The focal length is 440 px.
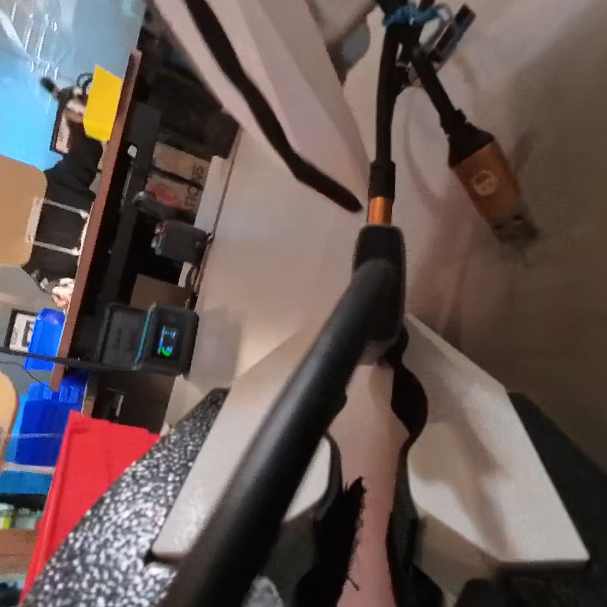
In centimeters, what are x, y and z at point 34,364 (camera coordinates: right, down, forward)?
(-103.7, 26.6, 192.5)

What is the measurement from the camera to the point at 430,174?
0.628 feet

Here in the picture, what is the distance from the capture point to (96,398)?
5.944 ft

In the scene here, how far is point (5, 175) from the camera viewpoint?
159.4cm

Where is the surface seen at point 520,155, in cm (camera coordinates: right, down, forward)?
(7.5, -4.9, 14.6)

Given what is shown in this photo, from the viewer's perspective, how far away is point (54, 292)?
2.20 metres

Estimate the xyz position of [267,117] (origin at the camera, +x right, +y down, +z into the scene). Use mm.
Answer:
(-9, -58, 153)

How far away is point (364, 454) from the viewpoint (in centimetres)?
17.8

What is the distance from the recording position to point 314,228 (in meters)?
0.29

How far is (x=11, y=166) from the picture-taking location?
5.251 ft

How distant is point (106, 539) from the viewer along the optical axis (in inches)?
2.65

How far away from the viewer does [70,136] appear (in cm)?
256.0
